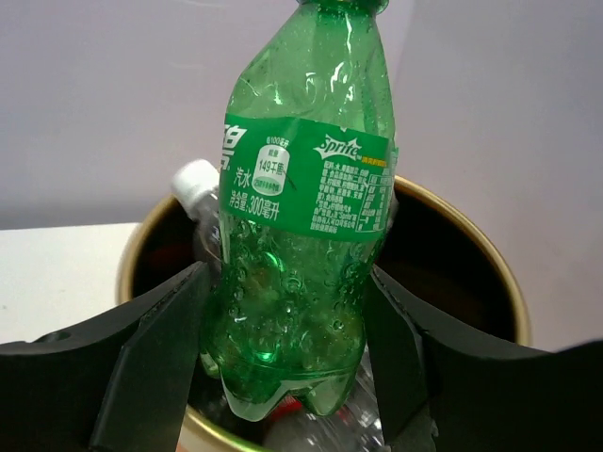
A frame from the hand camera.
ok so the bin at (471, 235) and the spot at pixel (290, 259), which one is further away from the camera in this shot The bin at (471, 235).
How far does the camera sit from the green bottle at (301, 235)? 11.7 centimeters or so.
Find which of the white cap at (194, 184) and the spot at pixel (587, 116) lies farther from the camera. Farther: the spot at pixel (587, 116)
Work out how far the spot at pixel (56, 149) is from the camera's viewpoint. About 53.1 centimeters from the camera.
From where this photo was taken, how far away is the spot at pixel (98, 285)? Depth: 50.2 centimeters.
